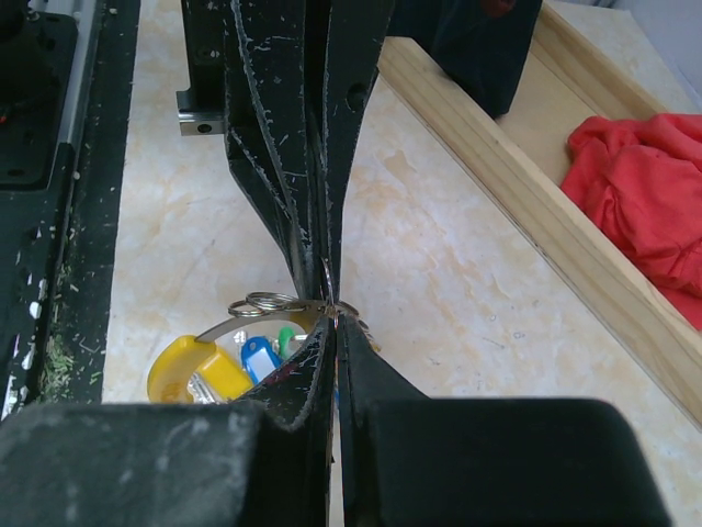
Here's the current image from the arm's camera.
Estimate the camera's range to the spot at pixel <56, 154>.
It's roughly 34.1cm from the lens.
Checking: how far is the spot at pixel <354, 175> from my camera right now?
Roughly 39.8cm from the viewpoint.
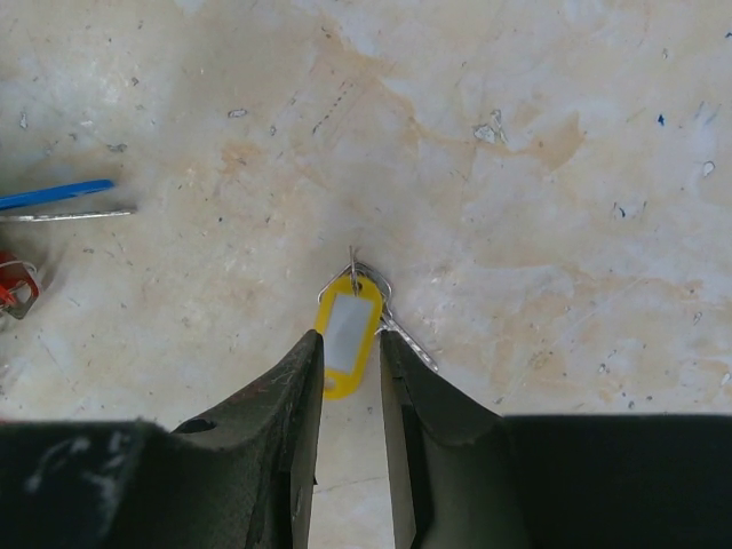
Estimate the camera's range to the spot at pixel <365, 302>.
It's roughly 16.4cm from the lens.
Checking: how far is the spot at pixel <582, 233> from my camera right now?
Roughly 16.5cm from the viewpoint.
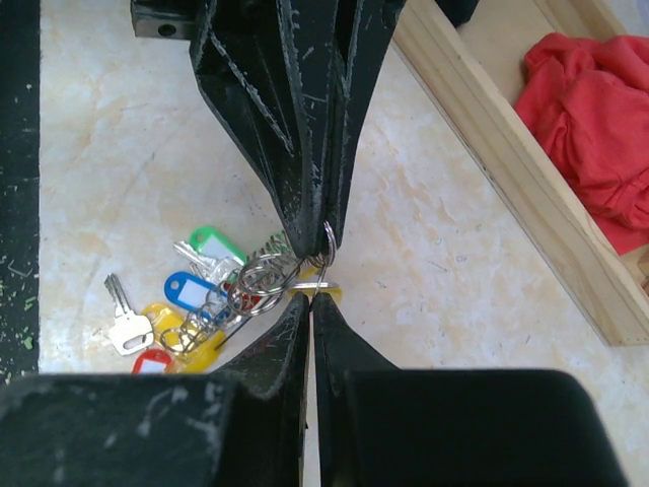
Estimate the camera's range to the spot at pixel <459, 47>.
It's roughly 33.4cm from the lens.
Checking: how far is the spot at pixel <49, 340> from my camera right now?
Roughly 23.5cm from the viewpoint.
